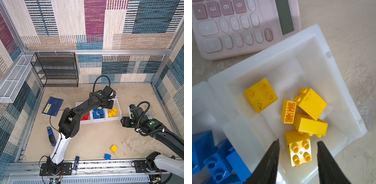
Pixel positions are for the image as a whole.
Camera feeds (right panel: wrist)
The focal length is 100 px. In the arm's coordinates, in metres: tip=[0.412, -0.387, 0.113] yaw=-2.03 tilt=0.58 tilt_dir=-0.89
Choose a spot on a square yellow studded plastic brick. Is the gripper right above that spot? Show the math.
Square yellow studded plastic brick: pixel (299, 149)
Spot straight below the gripper: (284, 122)
Offset right in the picture ~ 0.017 m
Offset up in the picture ~ -0.027 m
Picture right, in the arm's axes = (cos(yaw), sin(yaw)) = (cos(-2.03), sin(-2.03)) = (-0.443, -0.896)
Picture up, in the arm's axes = (-sin(yaw), cos(yaw)) = (0.896, -0.443)
Move = offset right * picture right + offset up * picture up = 0.017 * (-0.443, -0.896) + (-0.027) * (0.896, -0.443) = (-0.032, -0.003) m
New position = tip + move = (0.412, -0.387) + (-0.032, -0.003) = (0.380, -0.390) m
Length of the move = sqrt((-0.032)**2 + (-0.003)**2) = 0.032 m
Lined up (within 0.02 m)? 0.032 >= 0.02, so no
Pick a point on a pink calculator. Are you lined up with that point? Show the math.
Pink calculator: pixel (236, 27)
Spot straight below the gripper: (284, 122)
Offset right in the picture ~ -0.071 m
Offset up in the picture ~ 0.132 m
Picture right, in the arm's axes = (cos(yaw), sin(yaw)) = (cos(-2.03), sin(-2.03)) = (-0.443, -0.896)
Picture up, in the arm's axes = (-sin(yaw), cos(yaw)) = (0.896, -0.443)
Move = offset right * picture right + offset up * picture up = -0.071 * (-0.443, -0.896) + 0.132 * (0.896, -0.443) = (0.150, 0.005) m
New position = tip + move = (0.412, -0.387) + (0.150, 0.005) = (0.562, -0.382) m
Length of the move = sqrt(0.150**2 + 0.005**2) = 0.150 m
Lined up (within 0.02 m)? 0.150 >= 0.02, so no
